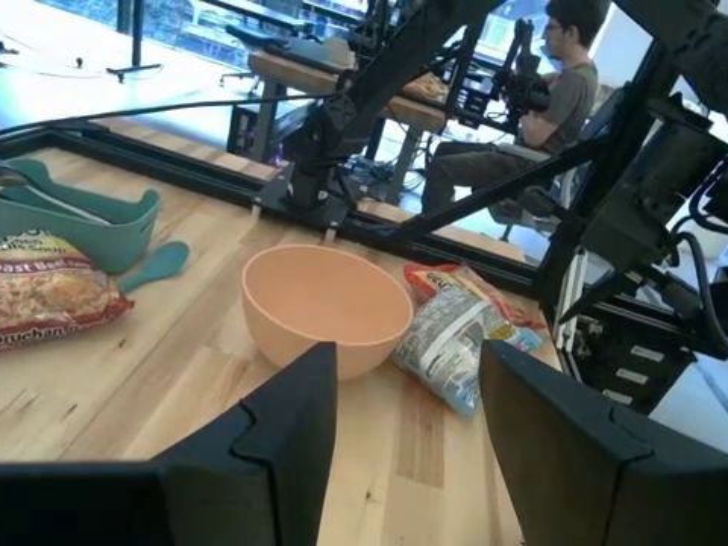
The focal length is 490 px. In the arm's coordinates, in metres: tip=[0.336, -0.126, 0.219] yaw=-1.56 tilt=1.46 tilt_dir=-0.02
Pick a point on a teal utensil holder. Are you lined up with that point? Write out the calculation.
Teal utensil holder: at (114, 243)
Going straight down, the gripper lands: below the picture
Offset right in the picture ≈ -0.210 m
Offset up in the picture ≈ 0.335 m
Picture right, in the arm's axes = (cos(yaw), sin(yaw)) = (cos(-1.56), sin(-1.56)) = (0.011, -1.000)
Picture up, in the arm's axes = (-sin(yaw), cos(yaw)) = (1.000, 0.011)
Move = offset right × picture right + offset up × picture up = -0.210 × (0.011, -1.000) + 0.335 × (1.000, 0.011) = (0.333, 0.214) m
Target = tip + move = (0.336, -0.126) + (0.333, 0.214) = (0.669, 0.088) m
Length of the move = √(0.333² + 0.214²) = 0.396 m
Lined up (within 0.02 m)? 0.396 ≥ 0.02, so no
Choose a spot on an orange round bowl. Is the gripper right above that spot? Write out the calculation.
Orange round bowl: at (323, 296)
Going straight down, the gripper lands: below the picture
Offset right in the picture ≈ -0.007 m
Offset up in the picture ≈ 0.336 m
Picture right, in the arm's axes = (cos(yaw), sin(yaw)) = (cos(-1.56), sin(-1.56)) = (0.011, -1.000)
Picture up, in the arm's axes = (-sin(yaw), cos(yaw)) = (1.000, 0.011)
Move = offset right × picture right + offset up × picture up = -0.007 × (0.011, -1.000) + 0.336 × (1.000, 0.011) = (0.336, 0.011) m
Target = tip + move = (0.336, -0.126) + (0.336, 0.011) = (0.672, -0.115) m
Length of the move = √(0.336² + 0.011²) = 0.336 m
Lined up (within 0.02 m)? 0.336 ≥ 0.02, so no
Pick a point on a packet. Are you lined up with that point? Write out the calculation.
Packet: at (15, 293)
Going straight down, the gripper lands: below the picture
Offset right in the picture ≈ -0.229 m
Offset up in the picture ≈ 0.221 m
Picture right, in the arm's axes = (cos(yaw), sin(yaw)) = (cos(-1.56), sin(-1.56)) = (0.011, -1.000)
Picture up, in the arm's axes = (-sin(yaw), cos(yaw)) = (1.000, 0.011)
Move = offset right × picture right + offset up × picture up = -0.229 × (0.011, -1.000) + 0.221 × (1.000, 0.011) = (0.218, 0.231) m
Target = tip + move = (0.336, -0.126) + (0.218, 0.231) = (0.554, 0.105) m
Length of the move = √(0.218² + 0.231²) = 0.318 m
Lined up (within 0.02 m)? 0.318 ≥ 0.02, so no
